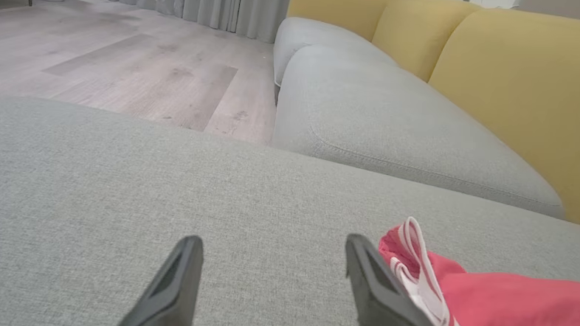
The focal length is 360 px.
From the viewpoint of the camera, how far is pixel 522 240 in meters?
0.383

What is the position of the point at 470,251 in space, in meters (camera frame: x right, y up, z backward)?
(0.166, -0.081, -0.330)

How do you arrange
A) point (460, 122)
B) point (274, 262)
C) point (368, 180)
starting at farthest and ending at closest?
point (460, 122) > point (368, 180) > point (274, 262)

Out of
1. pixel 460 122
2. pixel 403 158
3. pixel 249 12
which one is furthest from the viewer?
pixel 249 12

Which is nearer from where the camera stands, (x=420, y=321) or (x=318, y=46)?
(x=420, y=321)

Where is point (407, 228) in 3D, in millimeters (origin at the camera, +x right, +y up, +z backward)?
(83, -46, -254)

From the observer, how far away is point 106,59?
1.843 m

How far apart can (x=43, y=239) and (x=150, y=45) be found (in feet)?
7.762

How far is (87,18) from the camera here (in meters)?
2.560

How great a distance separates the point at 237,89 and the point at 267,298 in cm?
183.7

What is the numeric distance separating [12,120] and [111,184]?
16.9 cm

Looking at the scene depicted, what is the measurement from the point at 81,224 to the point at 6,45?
1.917 m

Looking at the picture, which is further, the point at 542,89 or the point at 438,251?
the point at 542,89

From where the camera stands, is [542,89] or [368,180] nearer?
[368,180]

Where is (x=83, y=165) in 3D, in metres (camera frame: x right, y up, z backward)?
(-0.178, -0.002, -0.303)

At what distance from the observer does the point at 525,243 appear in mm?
378

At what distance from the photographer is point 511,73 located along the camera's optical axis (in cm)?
112.0

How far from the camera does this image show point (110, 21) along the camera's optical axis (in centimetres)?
267.1

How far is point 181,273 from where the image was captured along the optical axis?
0.082m

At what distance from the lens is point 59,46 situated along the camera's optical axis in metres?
1.827

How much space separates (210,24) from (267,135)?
246.5 cm

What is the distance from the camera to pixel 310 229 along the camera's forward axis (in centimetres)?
29.5

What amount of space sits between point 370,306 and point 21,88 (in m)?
1.592
